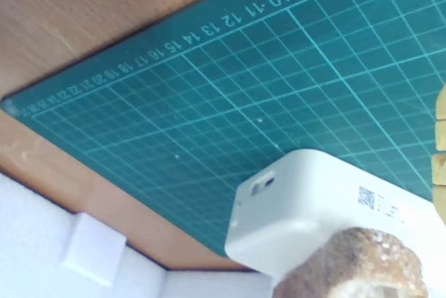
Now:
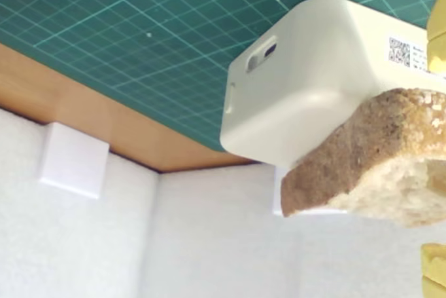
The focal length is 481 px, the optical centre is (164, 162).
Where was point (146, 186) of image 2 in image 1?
[154, 280]
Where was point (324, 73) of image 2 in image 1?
[306, 206]
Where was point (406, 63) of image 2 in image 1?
[371, 207]
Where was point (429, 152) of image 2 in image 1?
[378, 279]
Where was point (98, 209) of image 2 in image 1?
[109, 297]
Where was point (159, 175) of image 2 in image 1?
[166, 271]
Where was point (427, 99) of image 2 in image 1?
[379, 238]
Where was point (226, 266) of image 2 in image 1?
out of view
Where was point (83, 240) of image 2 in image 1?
out of view
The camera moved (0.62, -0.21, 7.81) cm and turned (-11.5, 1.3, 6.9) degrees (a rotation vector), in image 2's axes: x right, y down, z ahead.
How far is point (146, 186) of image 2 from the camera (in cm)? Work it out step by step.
Same point in image 1: (154, 280)
Lens distortion: small
Corrected for the turn = (154, 280) rotated by (11.5, -1.3, -6.9) degrees = (152, 182)
Shift in x = 152 − 146 = 6 px, too small to triangulate
Depth by eye ≈ 63.6 cm
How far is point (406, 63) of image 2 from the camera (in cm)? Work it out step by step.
Same point in image 1: (371, 207)
Lens distortion: small
Corrected for the turn = (371, 207) rotated by (11.5, -1.3, -6.9) degrees = (358, 86)
Shift in x = 358 − 406 = -48 px
Pixels from centre = 358 − 164 = 194 px
Depth = (focal length × move right − pixels from centre × move ahead) / shift = (481 × 0.62 − 194 × 7.81) / (-48) = (298.22 − 1515.14) / (-48) = -1216.92 / (-48) = 25.4 cm
